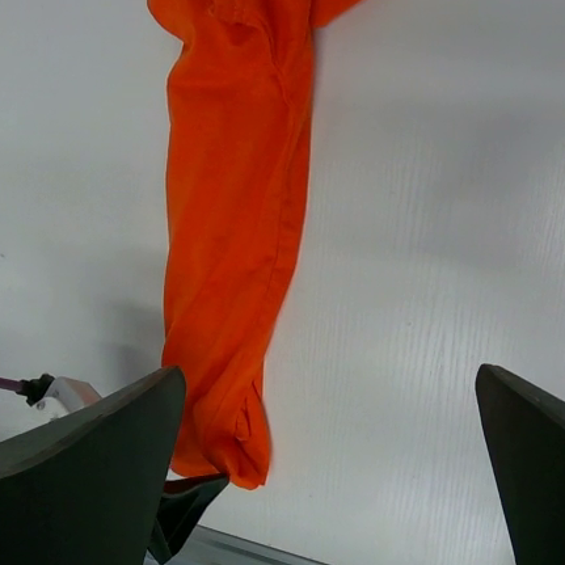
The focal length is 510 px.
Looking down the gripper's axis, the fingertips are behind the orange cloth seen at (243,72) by twenty-eight centimetres.
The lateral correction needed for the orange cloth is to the left.
